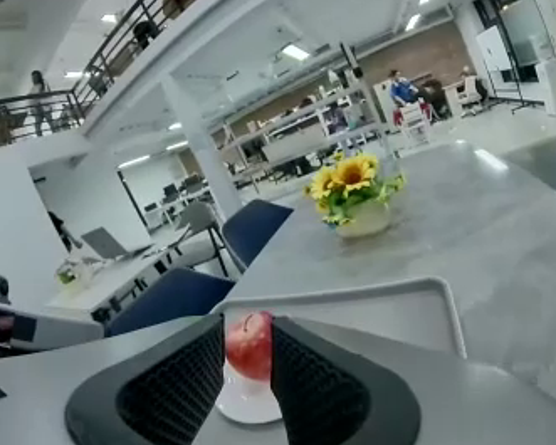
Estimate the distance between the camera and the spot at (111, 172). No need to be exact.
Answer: As far as I can tell, the spot at (111, 172) is 4.5 meters from the camera.
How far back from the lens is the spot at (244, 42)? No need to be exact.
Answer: The spot at (244, 42) is at a depth of 3.0 meters.
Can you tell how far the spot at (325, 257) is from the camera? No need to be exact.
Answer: The distance between the lens and the spot at (325, 257) is 0.5 meters.
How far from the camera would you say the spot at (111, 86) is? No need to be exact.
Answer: The camera sees the spot at (111, 86) at a depth of 2.9 meters.
